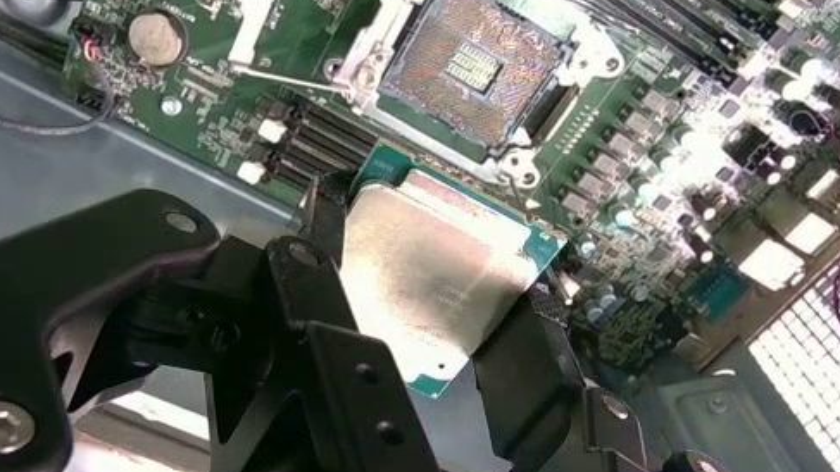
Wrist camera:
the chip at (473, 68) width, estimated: 2 in.
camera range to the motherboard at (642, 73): 11 in.
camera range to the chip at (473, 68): 11 in.
